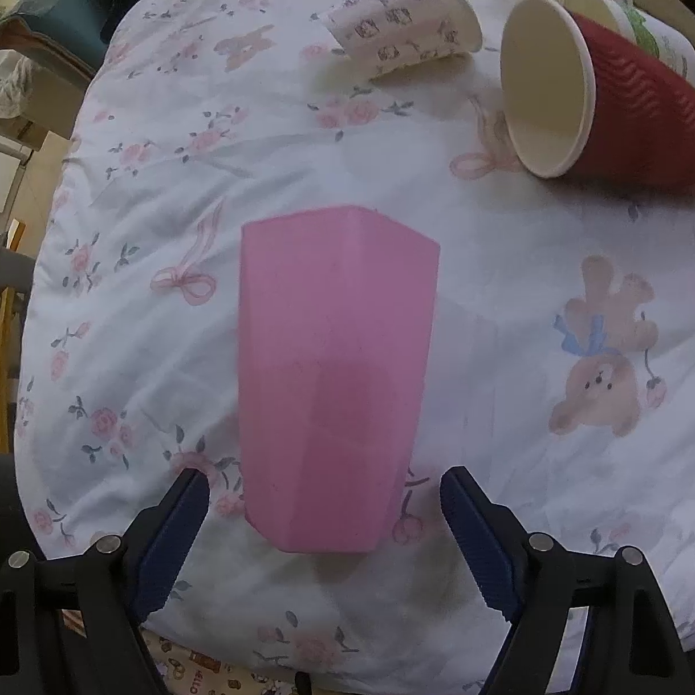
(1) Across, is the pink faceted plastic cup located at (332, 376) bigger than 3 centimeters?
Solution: Yes
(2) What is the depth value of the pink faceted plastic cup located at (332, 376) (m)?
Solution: 0.09
